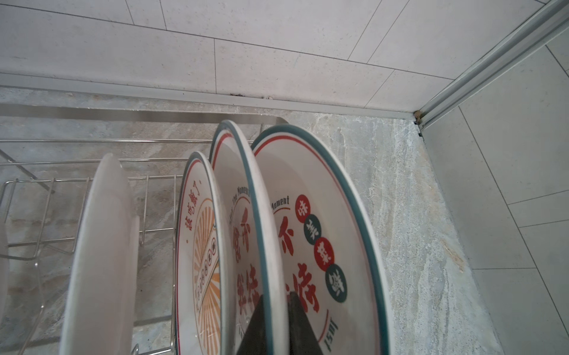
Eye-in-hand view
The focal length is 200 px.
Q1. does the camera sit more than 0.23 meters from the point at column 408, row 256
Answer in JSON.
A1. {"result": true}

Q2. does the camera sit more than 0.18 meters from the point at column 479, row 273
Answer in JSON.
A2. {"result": true}

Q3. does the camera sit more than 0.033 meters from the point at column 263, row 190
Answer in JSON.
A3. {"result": true}

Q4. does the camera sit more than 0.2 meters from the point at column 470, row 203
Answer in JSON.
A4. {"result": true}

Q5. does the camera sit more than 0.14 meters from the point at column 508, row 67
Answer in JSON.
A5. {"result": true}

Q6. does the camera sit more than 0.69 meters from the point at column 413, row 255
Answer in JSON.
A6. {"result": false}

